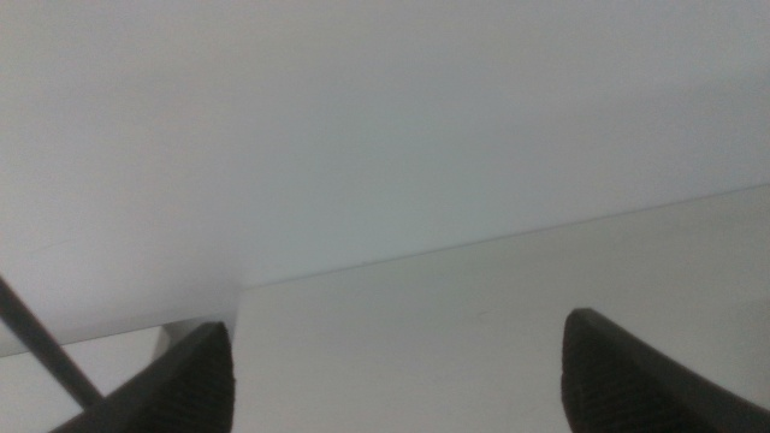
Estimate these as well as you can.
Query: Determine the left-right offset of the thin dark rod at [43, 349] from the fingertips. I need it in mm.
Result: left 263 millimeters
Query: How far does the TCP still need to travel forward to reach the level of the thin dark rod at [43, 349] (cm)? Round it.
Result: 25 centimeters
